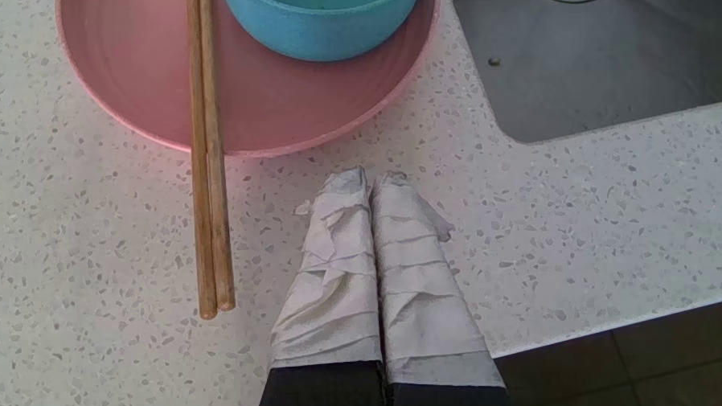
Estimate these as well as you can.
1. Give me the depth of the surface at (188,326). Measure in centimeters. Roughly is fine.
24 centimeters.
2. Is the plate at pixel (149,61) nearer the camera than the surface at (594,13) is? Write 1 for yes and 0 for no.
1
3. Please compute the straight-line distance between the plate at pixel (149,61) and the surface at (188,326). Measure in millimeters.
140 millimeters.
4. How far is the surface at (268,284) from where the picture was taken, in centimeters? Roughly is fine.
25 centimeters.
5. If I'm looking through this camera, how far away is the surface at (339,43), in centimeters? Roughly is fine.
24 centimeters.
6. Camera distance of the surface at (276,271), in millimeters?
249 millimeters.
